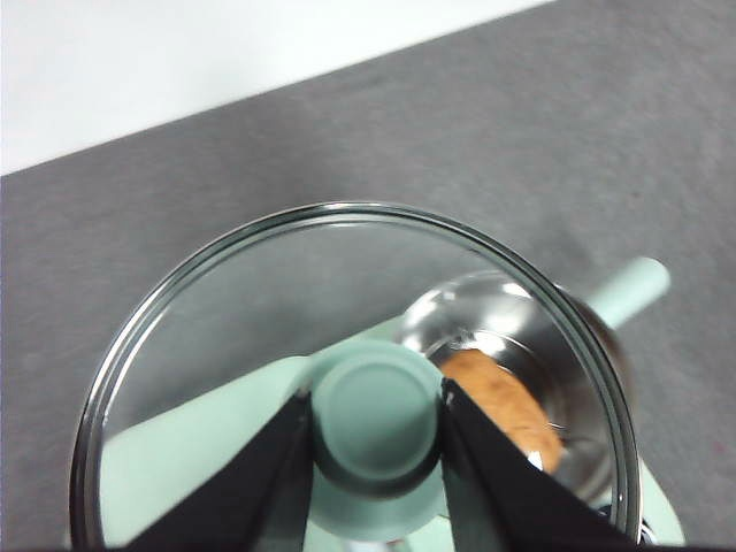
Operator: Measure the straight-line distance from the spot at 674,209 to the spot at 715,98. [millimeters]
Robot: 181 mm.
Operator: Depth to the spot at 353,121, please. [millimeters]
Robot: 573 mm.
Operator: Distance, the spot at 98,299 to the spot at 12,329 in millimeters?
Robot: 73 mm.
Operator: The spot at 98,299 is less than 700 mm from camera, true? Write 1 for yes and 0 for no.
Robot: 1
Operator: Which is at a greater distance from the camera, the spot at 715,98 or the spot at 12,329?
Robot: The spot at 715,98.
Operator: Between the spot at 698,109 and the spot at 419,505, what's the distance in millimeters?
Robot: 664 mm.
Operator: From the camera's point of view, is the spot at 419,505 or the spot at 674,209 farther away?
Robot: The spot at 674,209.
